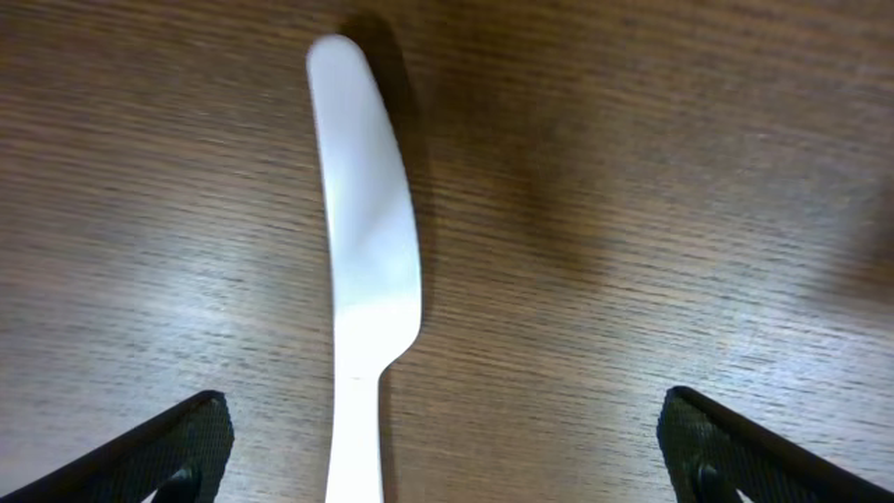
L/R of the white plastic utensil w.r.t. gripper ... left
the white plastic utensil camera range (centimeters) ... 10.7
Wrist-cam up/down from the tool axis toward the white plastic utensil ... up
